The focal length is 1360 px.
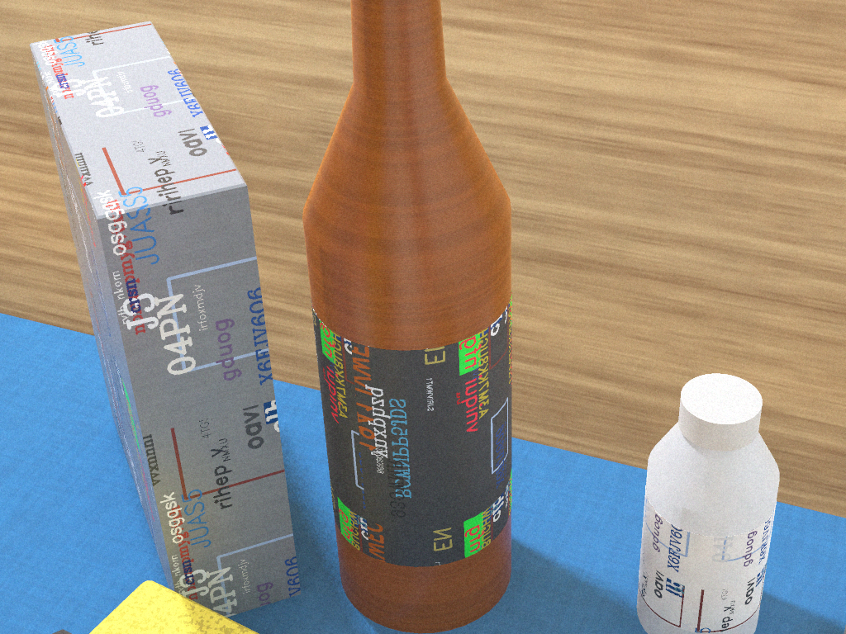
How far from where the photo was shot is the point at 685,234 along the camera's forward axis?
2.358 feet

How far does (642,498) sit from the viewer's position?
0.636m

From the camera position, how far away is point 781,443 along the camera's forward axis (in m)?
0.771

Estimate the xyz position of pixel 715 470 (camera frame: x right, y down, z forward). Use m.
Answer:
(0.109, 0.057, 0.509)

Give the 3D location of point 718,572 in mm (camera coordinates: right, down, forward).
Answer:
(115, 99, 529)

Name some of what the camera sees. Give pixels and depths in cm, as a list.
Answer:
- box [173, 311]: 49.1 cm

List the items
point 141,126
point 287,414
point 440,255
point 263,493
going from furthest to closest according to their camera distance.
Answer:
point 287,414 → point 263,493 → point 141,126 → point 440,255

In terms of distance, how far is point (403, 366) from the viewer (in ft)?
1.611

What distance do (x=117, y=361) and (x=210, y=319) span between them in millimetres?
66

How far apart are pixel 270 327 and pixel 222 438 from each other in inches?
13.91

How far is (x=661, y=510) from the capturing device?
1.726 feet

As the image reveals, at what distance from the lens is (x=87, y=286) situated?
0.613 metres

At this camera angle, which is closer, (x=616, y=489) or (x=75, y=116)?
(x=75, y=116)

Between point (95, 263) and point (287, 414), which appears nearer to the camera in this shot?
point (95, 263)

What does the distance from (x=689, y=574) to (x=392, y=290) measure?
0.170m

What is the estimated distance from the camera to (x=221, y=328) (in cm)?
50.2

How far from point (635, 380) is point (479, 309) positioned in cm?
31.9

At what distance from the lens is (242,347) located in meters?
0.511
